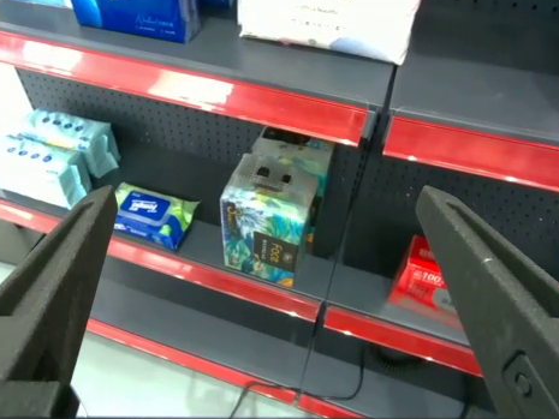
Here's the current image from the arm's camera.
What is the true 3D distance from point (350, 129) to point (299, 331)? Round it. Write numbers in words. Twenty-nine inches.
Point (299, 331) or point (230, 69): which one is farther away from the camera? Point (299, 331).
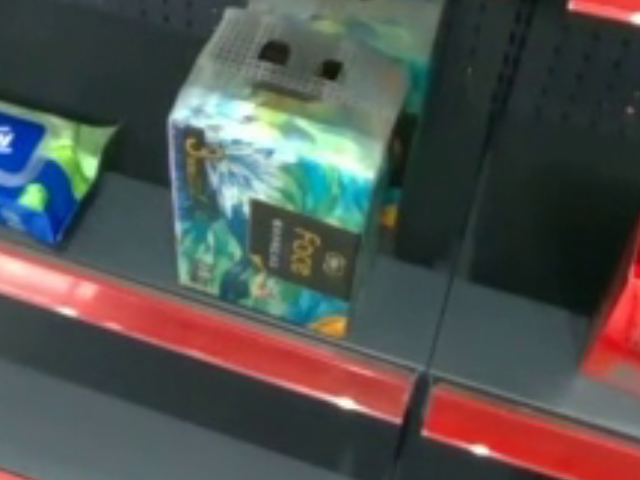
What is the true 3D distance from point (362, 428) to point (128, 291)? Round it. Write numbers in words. Seventeen inches.
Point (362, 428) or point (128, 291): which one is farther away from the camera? Point (362, 428).
